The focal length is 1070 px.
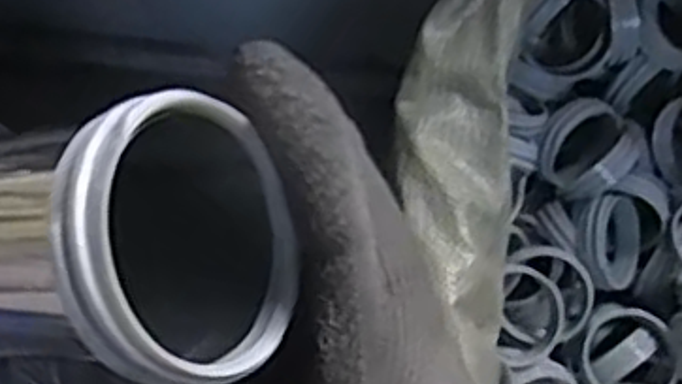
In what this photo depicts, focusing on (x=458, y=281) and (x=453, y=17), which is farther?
(x=453, y=17)

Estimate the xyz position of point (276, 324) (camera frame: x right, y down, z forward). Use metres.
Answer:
(-0.014, 0.029, 0.233)

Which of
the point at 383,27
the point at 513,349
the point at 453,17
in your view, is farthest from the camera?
the point at 383,27

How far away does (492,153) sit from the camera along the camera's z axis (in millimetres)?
573

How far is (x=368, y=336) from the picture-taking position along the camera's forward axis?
0.216 metres

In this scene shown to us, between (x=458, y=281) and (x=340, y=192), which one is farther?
(x=458, y=281)

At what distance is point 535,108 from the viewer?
0.683 m

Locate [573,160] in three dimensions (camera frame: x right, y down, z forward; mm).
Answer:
(152, -20, 702)

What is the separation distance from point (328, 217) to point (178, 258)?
4.5 centimetres

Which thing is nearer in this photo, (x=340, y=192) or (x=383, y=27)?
(x=340, y=192)

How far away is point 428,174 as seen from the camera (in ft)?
1.827

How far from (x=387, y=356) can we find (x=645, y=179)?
1.643 ft

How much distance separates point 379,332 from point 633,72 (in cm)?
51.4

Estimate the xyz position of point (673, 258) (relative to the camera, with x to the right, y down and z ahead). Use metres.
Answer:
(0.212, 0.043, 0.689)

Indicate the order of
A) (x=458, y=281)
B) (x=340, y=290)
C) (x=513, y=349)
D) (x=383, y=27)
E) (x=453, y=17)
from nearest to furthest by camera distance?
1. (x=340, y=290)
2. (x=458, y=281)
3. (x=453, y=17)
4. (x=513, y=349)
5. (x=383, y=27)

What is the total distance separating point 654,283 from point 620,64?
0.467 ft

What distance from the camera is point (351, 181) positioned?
0.225 metres

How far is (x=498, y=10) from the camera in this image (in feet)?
1.954

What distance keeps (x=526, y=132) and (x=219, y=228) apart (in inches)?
17.78

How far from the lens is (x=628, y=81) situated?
68.9 cm

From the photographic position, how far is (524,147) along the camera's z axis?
66.7cm

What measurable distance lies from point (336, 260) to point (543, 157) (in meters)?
0.466

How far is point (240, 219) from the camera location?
24.9 cm
